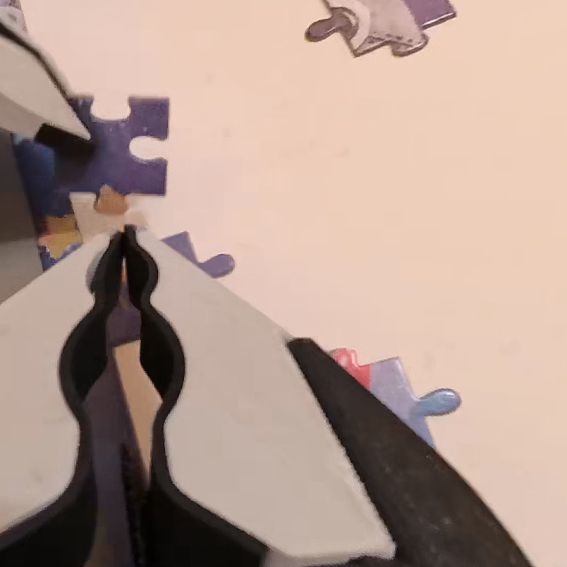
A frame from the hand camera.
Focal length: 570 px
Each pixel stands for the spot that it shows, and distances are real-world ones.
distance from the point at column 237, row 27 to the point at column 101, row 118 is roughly 2.1 inches
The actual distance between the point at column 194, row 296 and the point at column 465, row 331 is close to 3.4 inches.
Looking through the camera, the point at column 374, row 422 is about 3.4 inches away.
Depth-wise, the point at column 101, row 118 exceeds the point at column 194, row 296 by 2.9 inches.
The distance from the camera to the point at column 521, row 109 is 7.3 inches.
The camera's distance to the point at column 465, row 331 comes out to 6.6 inches.
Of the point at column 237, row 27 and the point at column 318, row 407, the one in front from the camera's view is the point at column 318, row 407.
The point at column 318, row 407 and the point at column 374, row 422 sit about 0.3 inches from each other.
